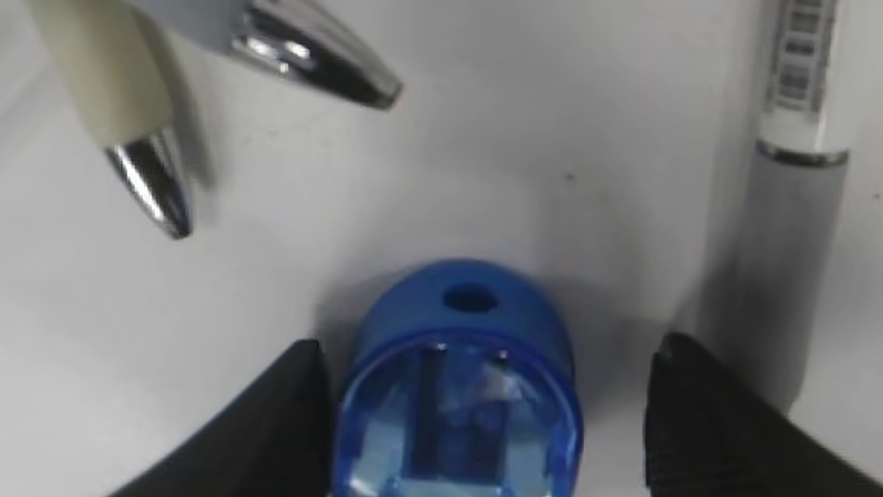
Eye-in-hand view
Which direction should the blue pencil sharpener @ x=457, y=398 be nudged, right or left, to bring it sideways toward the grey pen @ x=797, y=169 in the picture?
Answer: Right.
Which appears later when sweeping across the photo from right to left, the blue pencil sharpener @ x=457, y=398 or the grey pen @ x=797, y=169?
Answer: The blue pencil sharpener.
